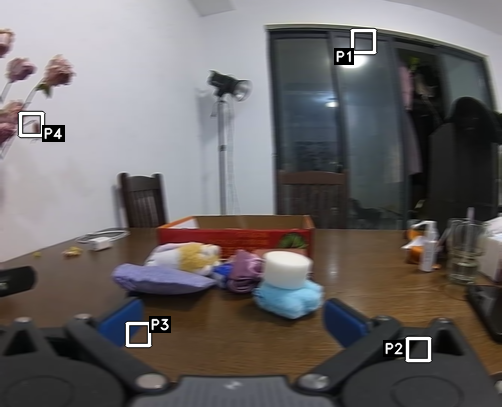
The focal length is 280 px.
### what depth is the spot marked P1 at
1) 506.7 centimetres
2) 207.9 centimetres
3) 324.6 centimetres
2

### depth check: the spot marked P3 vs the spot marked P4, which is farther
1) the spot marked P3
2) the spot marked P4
2

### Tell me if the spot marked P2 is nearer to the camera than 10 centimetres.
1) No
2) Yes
2

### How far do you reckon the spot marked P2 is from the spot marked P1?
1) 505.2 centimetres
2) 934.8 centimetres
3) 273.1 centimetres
3

